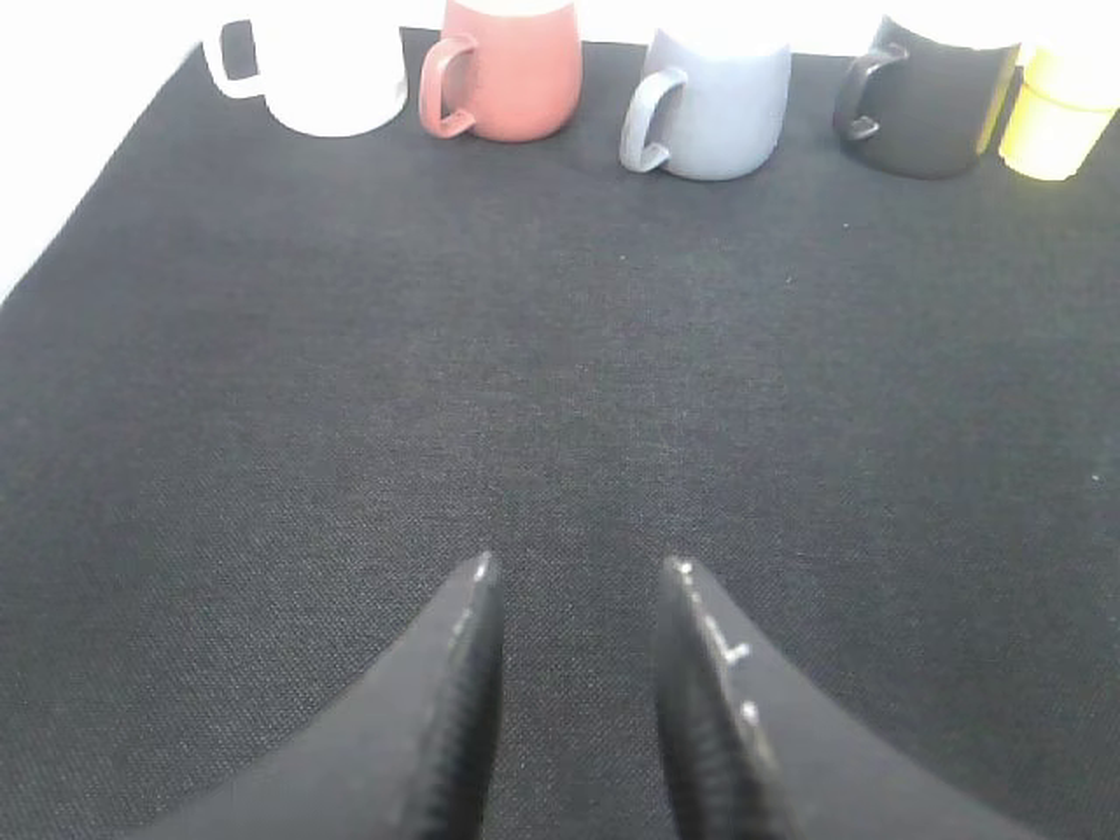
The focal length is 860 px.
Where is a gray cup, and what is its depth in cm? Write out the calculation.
Pixel: (706, 114)
Edge pixels: (633, 98), (782, 117)
Span in the image = √((782 - 633)² + (117 - 98)²) = 150 px
Physical span ≈ 8.9 cm
Depth = focal length × physical span / span in the image = 860 × 8.9 / 150 = 51.0 cm
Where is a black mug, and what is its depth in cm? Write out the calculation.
Pixel: (919, 100)
Edge pixels: (845, 85), (995, 116)
Span in the image = √((995 - 845)² + (116 - 85)²) = 153 px
Physical span ≈ 9.3 cm
Depth = focal length × physical span / span in the image = 860 × 9.3 / 153 = 52.3 cm
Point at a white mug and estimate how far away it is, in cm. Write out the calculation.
Pixel: (328, 79)
Edge pixels: (209, 68), (403, 68)
Span in the image = 403 - 209 = 194 px
Physical span ≈ 11.7 cm
Depth = focal length × physical span / span in the image = 860 × 11.7 / 194 = 51.9 cm
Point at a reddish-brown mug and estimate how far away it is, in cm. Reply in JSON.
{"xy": [503, 65], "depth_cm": 51.6}
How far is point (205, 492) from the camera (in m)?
0.35
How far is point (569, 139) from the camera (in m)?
0.56
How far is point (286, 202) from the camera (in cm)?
49.6
